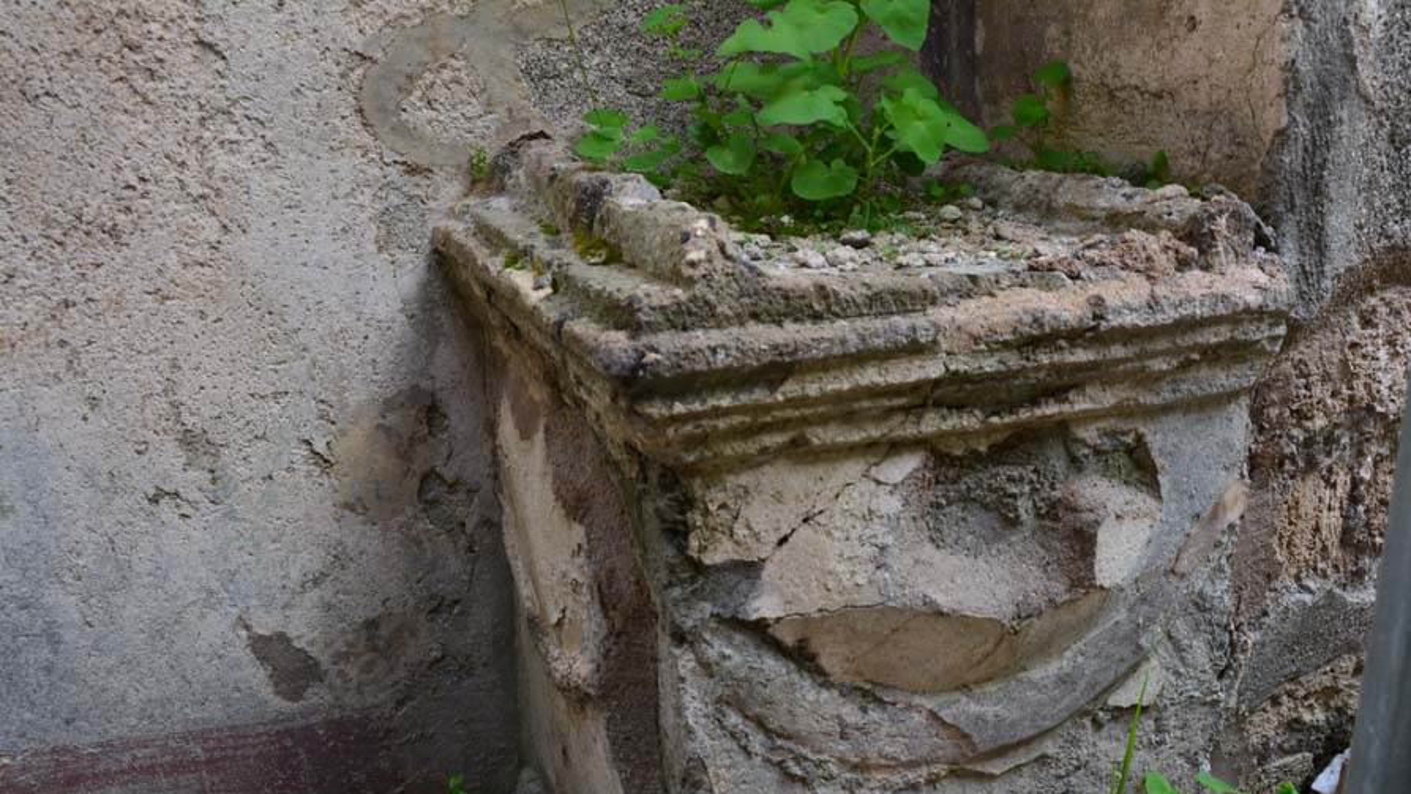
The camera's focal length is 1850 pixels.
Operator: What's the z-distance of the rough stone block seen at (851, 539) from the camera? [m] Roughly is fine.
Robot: 1.26m.
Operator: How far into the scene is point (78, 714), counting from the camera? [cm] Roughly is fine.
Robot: 156cm.
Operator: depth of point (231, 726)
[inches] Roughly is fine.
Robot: 64in.
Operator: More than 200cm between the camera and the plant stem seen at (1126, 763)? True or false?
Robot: False.
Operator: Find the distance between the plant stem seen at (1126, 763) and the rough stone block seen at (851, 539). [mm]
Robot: 311mm.
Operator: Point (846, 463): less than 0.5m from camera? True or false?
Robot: False.
